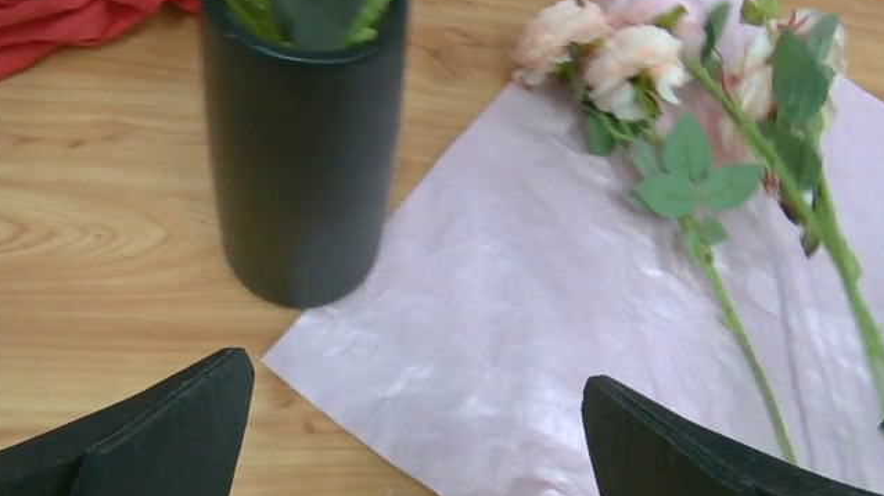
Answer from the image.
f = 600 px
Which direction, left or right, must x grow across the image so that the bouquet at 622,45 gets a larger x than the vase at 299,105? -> right
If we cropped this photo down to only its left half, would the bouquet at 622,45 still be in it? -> no
